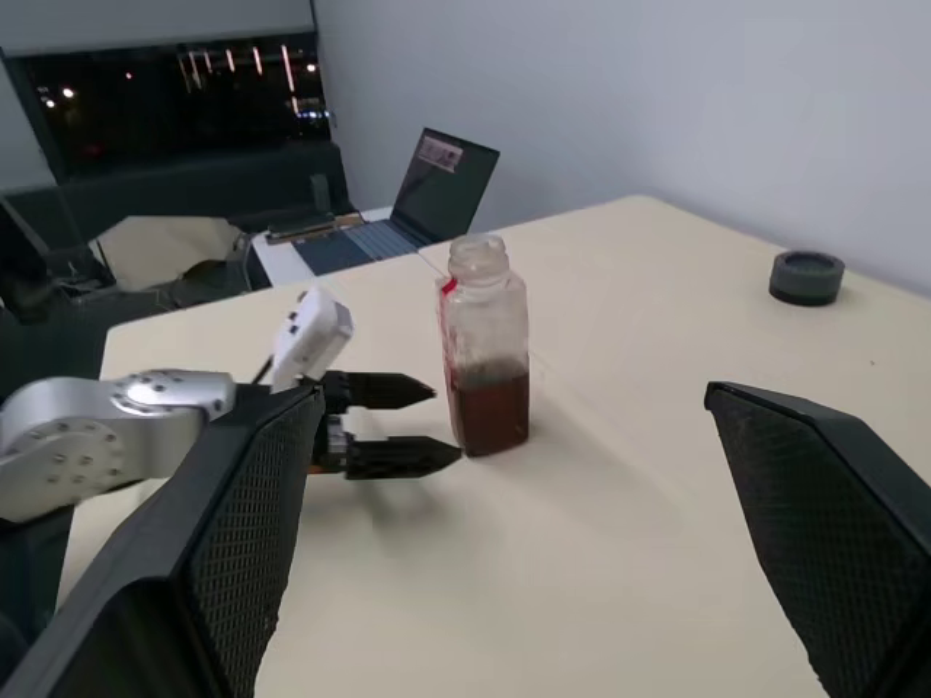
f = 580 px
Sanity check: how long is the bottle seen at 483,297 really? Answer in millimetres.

roughly 154 mm

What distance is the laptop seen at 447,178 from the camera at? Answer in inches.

roughly 44.0 in

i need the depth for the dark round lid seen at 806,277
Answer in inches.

roughly 21.7 in

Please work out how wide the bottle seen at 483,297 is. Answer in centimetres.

roughly 5.7 cm

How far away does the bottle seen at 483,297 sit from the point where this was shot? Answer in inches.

roughly 14.1 in

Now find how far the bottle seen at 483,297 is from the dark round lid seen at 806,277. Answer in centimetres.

roughly 37.7 cm

